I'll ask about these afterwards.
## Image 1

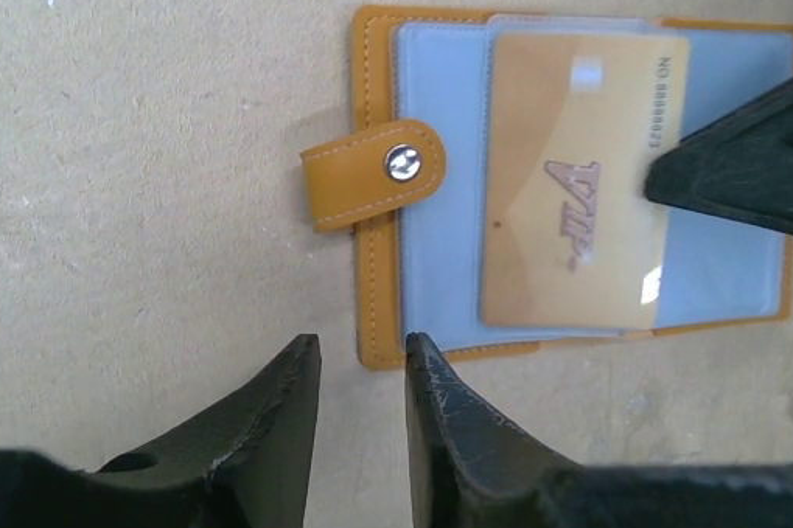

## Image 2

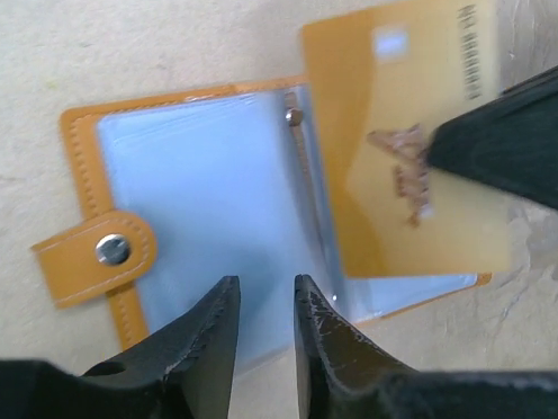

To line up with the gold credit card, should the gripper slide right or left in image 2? right
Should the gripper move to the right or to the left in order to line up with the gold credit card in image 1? right
